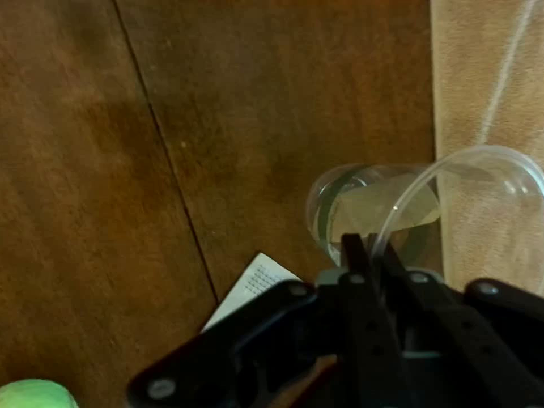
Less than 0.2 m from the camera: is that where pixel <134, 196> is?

no

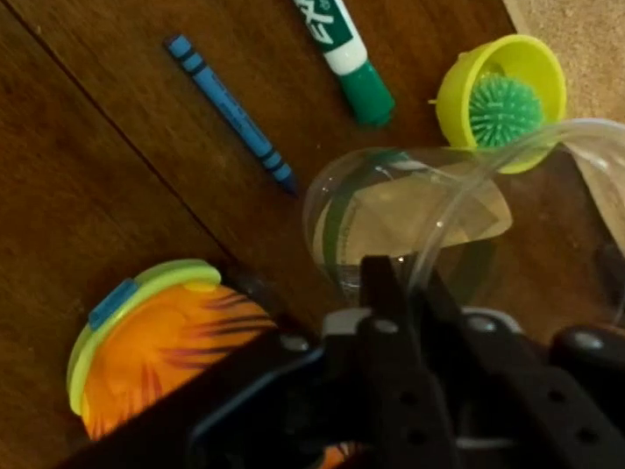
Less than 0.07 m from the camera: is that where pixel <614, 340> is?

no

